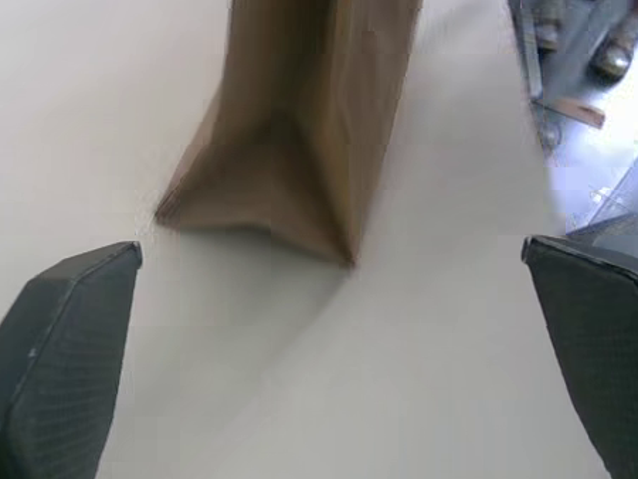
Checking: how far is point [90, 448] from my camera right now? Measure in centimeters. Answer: 7.3 centimeters
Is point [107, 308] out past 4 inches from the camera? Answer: no
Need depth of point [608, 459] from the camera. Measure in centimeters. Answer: 8.5 centimeters
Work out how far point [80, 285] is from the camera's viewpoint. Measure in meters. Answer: 0.072 meters
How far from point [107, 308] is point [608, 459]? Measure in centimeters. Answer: 7.6 centimeters
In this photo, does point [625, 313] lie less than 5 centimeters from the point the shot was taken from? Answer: no
